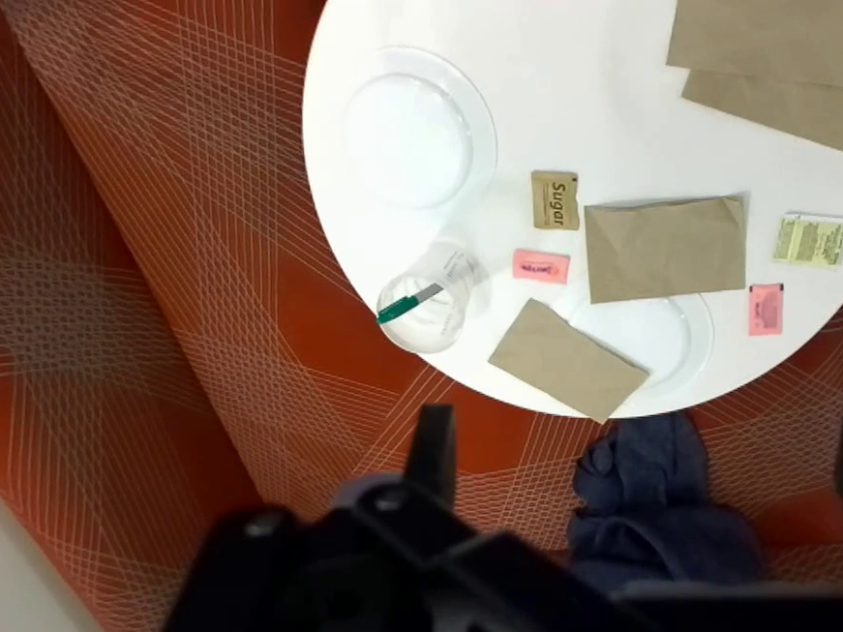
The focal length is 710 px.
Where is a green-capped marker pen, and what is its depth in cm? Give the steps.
Pixel: (404, 303)
Opposite edges: (376, 320), (439, 285)
Size in pixels = √((439 − 376)² + (320 − 285)²) = 72 px
Physical size ≈ 7.8 cm
Distance = focal length × physical size ÷ size in pixels = 710 × 7.8 ÷ 72 = 76.9 cm
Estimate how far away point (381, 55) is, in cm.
69.5
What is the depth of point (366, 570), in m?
0.113
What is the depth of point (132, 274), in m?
1.193
